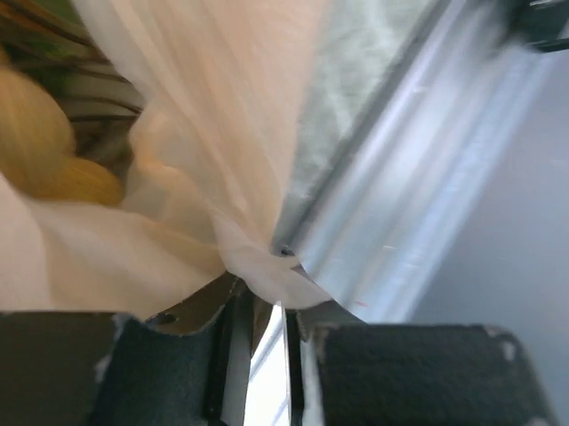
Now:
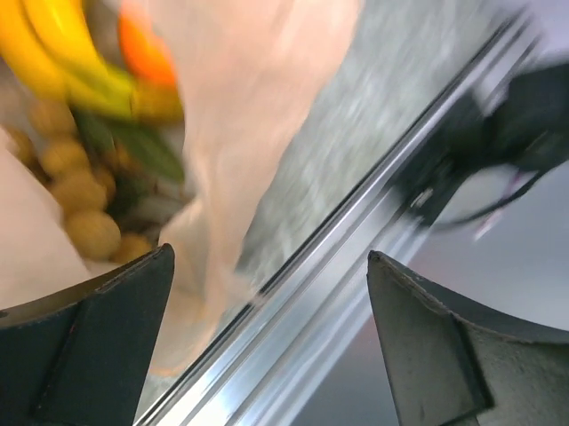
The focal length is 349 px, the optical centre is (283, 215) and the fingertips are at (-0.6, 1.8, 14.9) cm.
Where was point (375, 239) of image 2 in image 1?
[474, 79]
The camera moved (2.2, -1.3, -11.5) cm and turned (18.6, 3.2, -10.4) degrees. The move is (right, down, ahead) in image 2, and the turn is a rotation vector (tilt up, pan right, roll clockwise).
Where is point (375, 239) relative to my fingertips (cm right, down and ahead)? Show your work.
Same point in image 1: (474, 79)
Lens distortion: small
Corrected for the turn = (474, 79) rotated by (-18.6, -3.2, 10.4) degrees = (450, 231)
Disparity in x = 450 − 375 = 75 px
Pixels from centre = 450 − 283 = 167 px
Depth = (focal length × move right − pixels from centre × move ahead) ÷ disparity = (349 × 2.2 − 167 × (-11.5)) ÷ 75 = (767.8 − (-1920.5)) ÷ 75 = 2688.3 ÷ 75 = 35.8 cm
Right of the camera = (x − centre x) × depth ÷ focal length = (375 − 283) × 35.8 ÷ 349 = 9.4 cm
Down from the camera = (y − centre y) × depth ÷ focal length = (239 − 215) × 35.8 ÷ 349 = 2.5 cm
Offset = (right, down, depth) − fingertips = (9.4, 2.5, 35.8) − (-0.6, 1.8, 14.9) = (10.0, 0.7, 20.9) cm
Between the fingers? no
